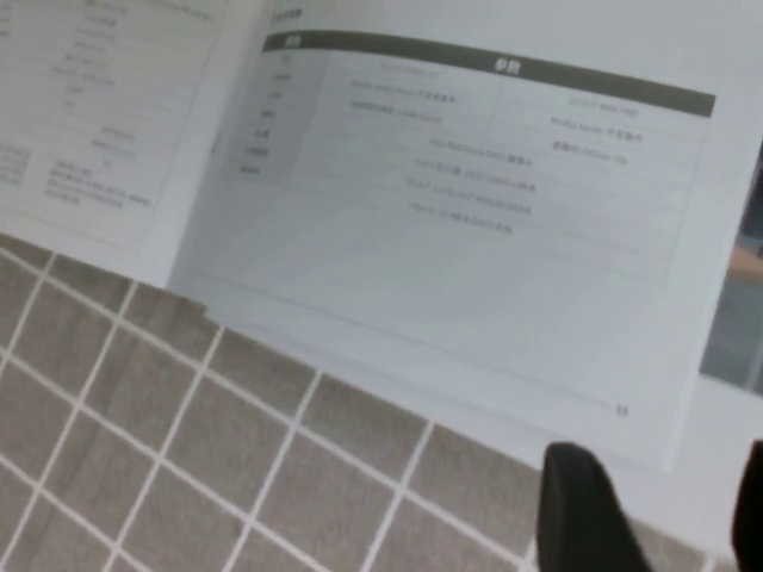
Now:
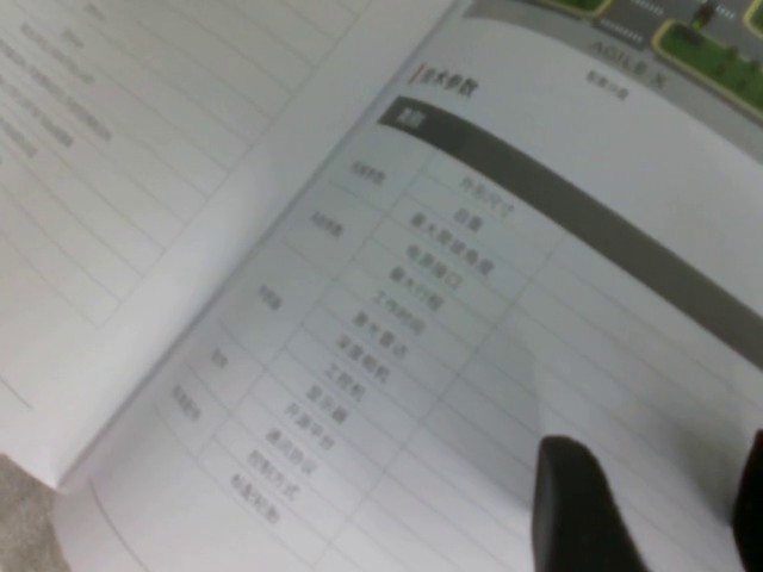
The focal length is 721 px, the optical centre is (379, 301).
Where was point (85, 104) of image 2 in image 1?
[130, 110]
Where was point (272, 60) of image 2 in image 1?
[213, 51]
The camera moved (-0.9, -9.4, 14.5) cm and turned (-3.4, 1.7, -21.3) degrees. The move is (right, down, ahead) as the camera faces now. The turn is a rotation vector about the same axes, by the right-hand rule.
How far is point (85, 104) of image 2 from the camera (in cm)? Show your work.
Match in image 1: (130, 110)
Lens distortion: small
With the camera's turn undone = (130, 110) rotated by (3.4, -1.7, 21.3) degrees = (198, -22)
Parallax in y = -22 - 104 = -126 px
Pixels from centre = -22 - 301 = -323 px
Depth = (focal length * move down - pixels from centre * move ahead) / parallax = (721 * (-9.4) - (-323) * 14.5) / (-126) = (-6777.4 - (-4683.5)) / (-126) = -2093.9 / (-126) = 16.6 cm
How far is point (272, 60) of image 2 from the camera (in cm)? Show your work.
Match in image 1: (213, 51)
Lens distortion: small
With the camera's turn undone = (213, 51) rotated by (3.4, -1.7, 21.3) degrees = (300, -48)
Parallax in y = -48 - 60 = -108 px
Pixels from centre = -48 - 301 = -349 px
Depth = (focal length * move down - pixels from centre * move ahead) / parallax = (721 * (-9.4) - (-349) * 14.5) / (-108) = (-6777.4 - (-5060.5)) / (-108) = -1716.9 / (-108) = 15.9 cm
